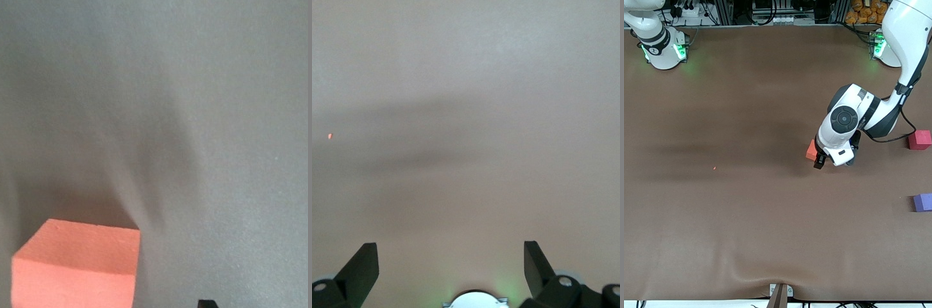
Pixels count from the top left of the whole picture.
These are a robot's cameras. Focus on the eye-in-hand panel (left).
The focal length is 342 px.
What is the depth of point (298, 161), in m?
0.193
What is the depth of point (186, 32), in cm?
18.4
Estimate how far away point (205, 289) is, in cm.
21.7
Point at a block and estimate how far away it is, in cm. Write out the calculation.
Position in the image: (74, 300)
Edges: (11, 291), (131, 306)
Size in the image = √((131 − 11)² + (306 − 291)²) = 121 px
Actual size ≈ 5.8 cm
Distance from the camera = focal length × actual size / size in the image = 342 × 5.8 / 121 = 16.4 cm
